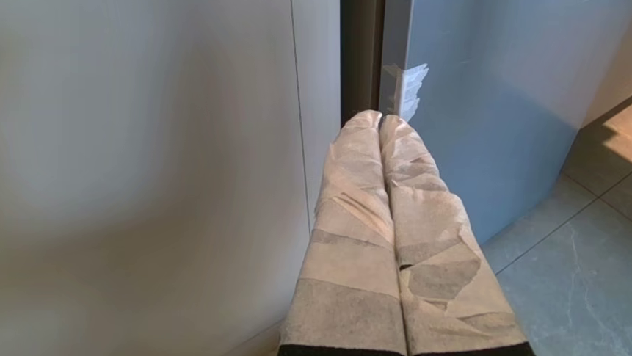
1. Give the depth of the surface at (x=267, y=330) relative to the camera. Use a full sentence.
The z-distance from the camera to the surface at (x=267, y=330) is 99.9 cm.
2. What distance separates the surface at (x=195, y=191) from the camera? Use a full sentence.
The surface at (x=195, y=191) sits 63.9 cm from the camera.
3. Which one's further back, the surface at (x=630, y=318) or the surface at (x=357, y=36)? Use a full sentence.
Seen from the camera, of the surface at (x=630, y=318) and the surface at (x=357, y=36) the further one is the surface at (x=630, y=318).
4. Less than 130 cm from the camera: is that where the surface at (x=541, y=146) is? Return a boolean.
true
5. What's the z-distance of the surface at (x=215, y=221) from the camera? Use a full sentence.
From the viewpoint of this photo, the surface at (x=215, y=221) is 70.1 cm away.
